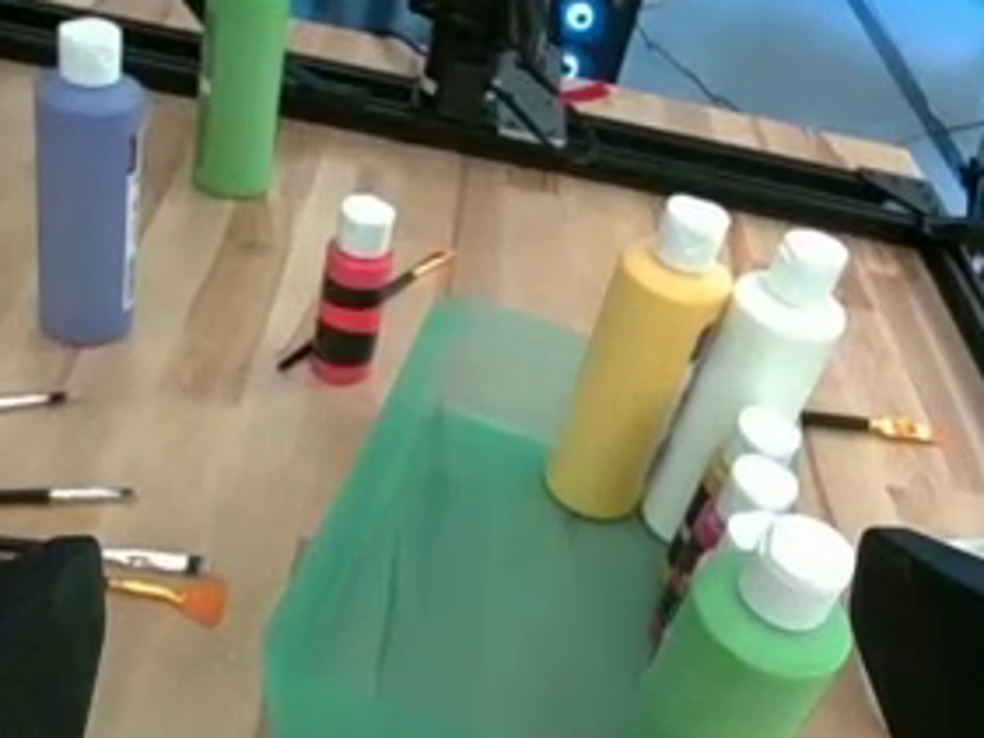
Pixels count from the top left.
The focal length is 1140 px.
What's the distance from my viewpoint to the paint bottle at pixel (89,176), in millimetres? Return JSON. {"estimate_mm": 528}
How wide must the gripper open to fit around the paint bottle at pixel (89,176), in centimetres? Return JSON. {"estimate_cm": 4.7}
